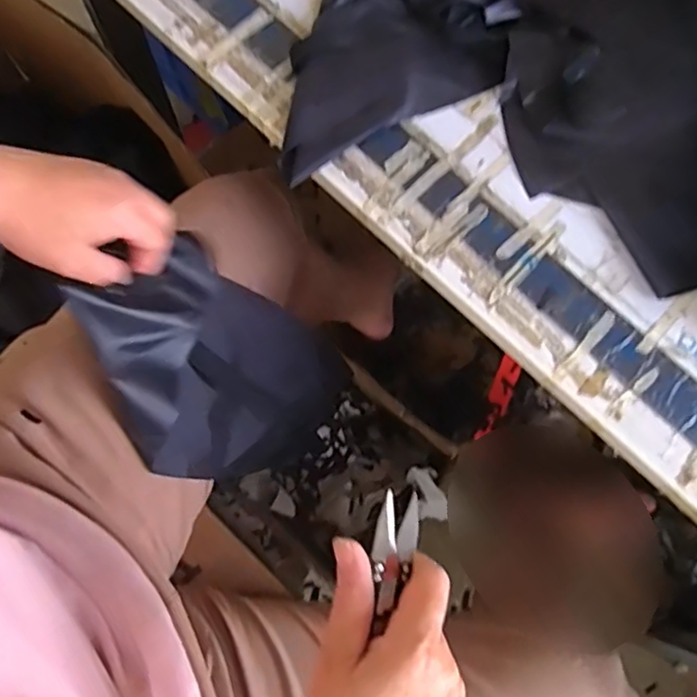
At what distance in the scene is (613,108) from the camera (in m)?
0.48

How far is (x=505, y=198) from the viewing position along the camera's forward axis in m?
0.48

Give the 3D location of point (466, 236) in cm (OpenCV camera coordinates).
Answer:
(8.8, -8.4, 47.0)

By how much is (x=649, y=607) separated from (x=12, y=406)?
879 millimetres

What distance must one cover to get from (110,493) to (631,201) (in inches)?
18.11

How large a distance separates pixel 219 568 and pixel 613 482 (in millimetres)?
639

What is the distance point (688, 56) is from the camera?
47.3cm

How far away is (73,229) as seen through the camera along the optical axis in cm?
37.9

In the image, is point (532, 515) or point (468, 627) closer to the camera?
point (468, 627)

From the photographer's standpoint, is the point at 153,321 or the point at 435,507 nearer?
the point at 153,321

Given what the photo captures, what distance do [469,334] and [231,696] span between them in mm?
680

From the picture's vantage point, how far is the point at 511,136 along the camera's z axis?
49.2 centimetres

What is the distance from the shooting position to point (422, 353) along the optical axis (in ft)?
3.36

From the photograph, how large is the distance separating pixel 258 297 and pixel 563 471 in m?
0.63

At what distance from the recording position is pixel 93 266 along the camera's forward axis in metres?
0.40

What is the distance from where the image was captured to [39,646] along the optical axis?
0.964 ft

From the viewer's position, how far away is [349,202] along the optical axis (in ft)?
1.56

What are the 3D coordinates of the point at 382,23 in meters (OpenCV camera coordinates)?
(0.028, -0.261, 0.506)

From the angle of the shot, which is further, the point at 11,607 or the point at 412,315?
the point at 412,315

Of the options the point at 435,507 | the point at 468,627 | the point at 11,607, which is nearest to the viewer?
the point at 11,607

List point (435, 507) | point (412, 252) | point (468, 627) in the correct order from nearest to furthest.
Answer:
point (412, 252)
point (468, 627)
point (435, 507)

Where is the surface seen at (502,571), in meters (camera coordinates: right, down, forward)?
(0.243, 0.352, 0.993)

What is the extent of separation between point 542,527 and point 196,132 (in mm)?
999
